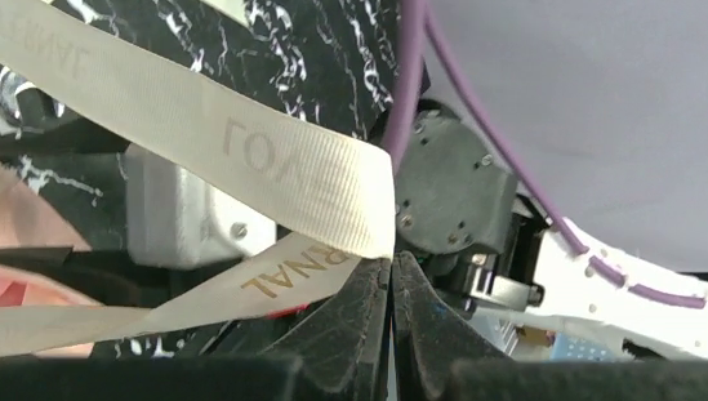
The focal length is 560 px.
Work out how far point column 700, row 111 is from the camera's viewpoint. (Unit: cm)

Approximately 59.4 cm

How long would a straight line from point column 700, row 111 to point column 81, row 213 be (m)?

Approximately 0.625 m

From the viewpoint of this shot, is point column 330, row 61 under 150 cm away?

Yes

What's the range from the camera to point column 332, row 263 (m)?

Approximately 0.143 m

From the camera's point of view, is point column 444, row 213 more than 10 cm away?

Yes

